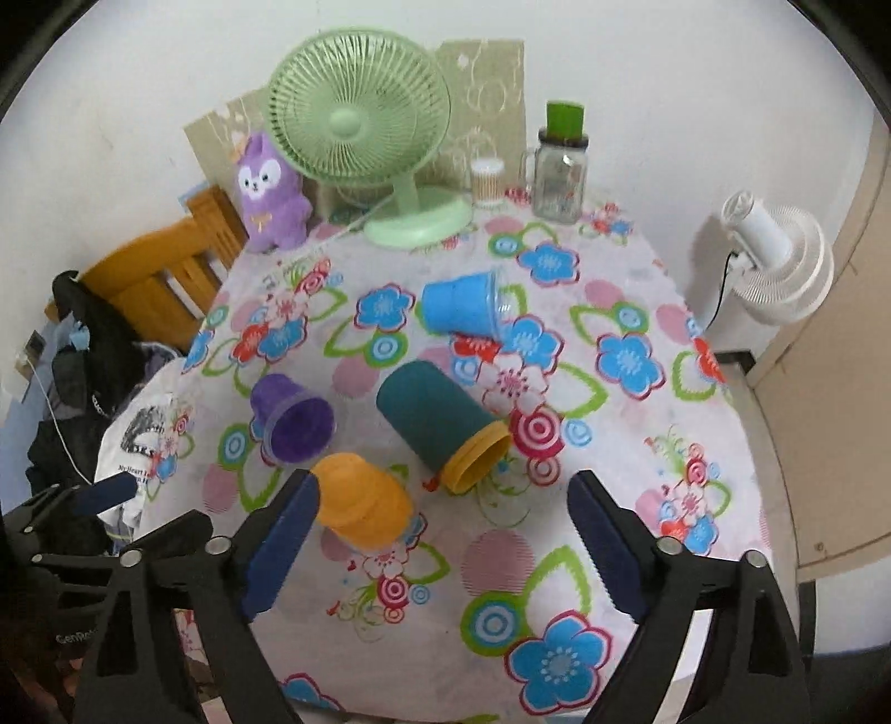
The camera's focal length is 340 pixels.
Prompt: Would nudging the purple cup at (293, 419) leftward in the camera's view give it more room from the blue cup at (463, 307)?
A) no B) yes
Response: B

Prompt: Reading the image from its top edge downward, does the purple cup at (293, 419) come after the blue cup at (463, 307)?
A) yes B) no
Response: A

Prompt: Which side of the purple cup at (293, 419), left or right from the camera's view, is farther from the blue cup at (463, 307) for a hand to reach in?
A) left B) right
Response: A

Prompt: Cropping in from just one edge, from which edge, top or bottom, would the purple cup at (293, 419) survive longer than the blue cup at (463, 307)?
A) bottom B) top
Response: B

